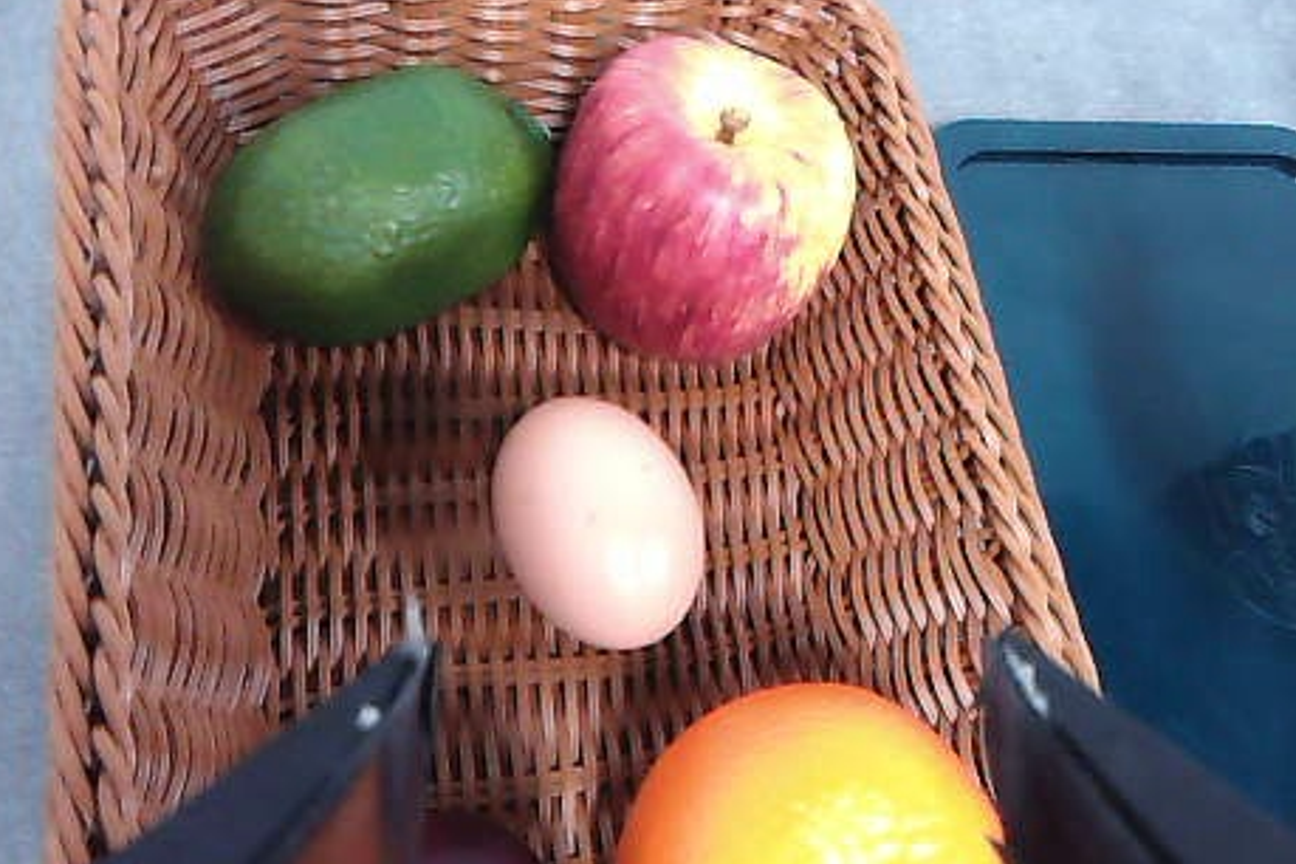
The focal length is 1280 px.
Would a robot that believes the green fruit @ (x=376, y=201) is further right than the apple in this view be mistaken?

yes

Counting items across the picture from one side, which side, right or left, should you count from for the green fruit @ (x=376, y=201) to be counted before the apple?

left

